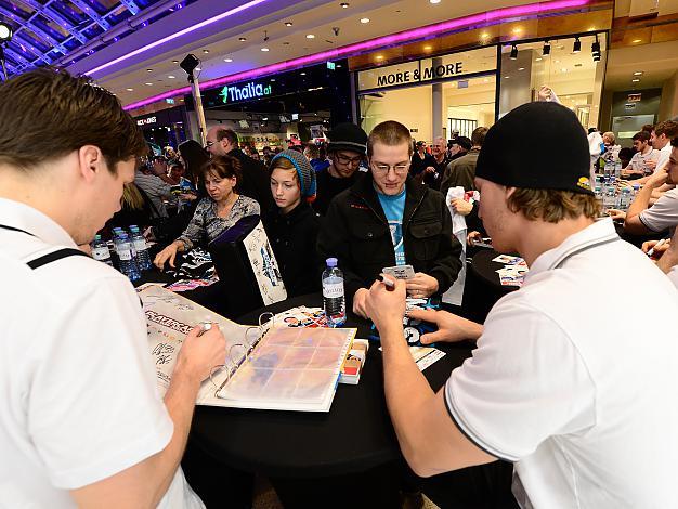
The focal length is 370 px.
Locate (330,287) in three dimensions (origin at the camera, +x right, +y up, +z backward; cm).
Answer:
(-3, -14, -154)

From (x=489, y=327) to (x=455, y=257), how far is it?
1354 mm

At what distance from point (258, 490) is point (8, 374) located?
166 cm

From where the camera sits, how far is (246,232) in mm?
1941

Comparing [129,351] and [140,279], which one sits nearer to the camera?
[129,351]

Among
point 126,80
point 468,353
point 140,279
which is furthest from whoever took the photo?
point 126,80

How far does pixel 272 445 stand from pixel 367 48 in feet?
31.5

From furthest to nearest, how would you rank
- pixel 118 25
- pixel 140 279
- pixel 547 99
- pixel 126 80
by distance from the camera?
pixel 126 80 > pixel 118 25 > pixel 547 99 > pixel 140 279

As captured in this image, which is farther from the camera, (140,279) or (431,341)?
(140,279)

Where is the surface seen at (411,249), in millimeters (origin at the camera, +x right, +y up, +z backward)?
(404, 27, -2051)

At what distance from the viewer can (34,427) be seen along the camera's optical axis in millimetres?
562

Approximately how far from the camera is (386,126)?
200cm

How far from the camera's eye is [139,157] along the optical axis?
3.18 ft

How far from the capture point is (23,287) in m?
0.56

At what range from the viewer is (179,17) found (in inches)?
294

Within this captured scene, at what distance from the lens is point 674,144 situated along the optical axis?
2.63 meters

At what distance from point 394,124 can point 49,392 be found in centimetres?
190

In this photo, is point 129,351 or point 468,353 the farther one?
point 468,353

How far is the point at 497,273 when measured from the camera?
237 centimetres

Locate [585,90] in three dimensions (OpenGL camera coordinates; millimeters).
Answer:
(8213, 5469, -12188)

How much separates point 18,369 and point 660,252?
3.12 meters

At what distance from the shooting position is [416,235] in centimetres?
202

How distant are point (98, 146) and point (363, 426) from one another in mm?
916
